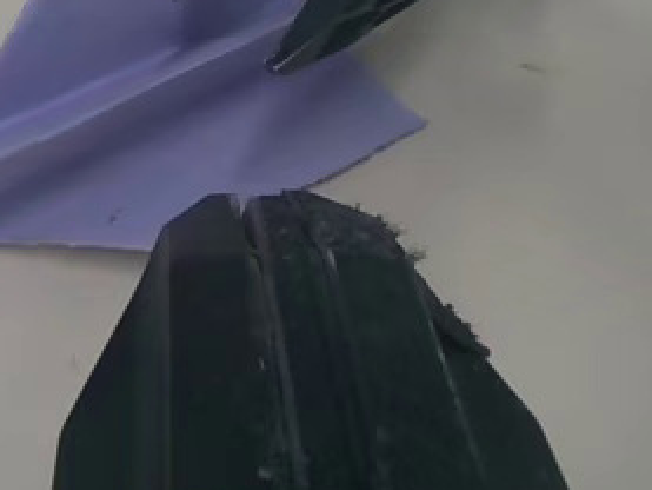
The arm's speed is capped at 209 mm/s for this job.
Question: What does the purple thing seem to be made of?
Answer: It looks like paper or a similar thin sheet material that has been creased.

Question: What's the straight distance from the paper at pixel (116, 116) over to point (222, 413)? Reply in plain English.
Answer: Roughly 0.160 metres.

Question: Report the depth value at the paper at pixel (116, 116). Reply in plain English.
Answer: The depth is 0.211 metres.

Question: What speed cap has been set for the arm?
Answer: The arm's speed is capped at 209 mm/s.

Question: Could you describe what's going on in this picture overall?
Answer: A dark, ridged gripper finger with a worn, frayed edge reaches up from the bottom, and another dark tip pokes in from the top. Between them, a creased purple sheet lies on a plain, pale surface.

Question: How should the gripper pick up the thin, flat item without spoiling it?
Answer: Pinch an edge gently.

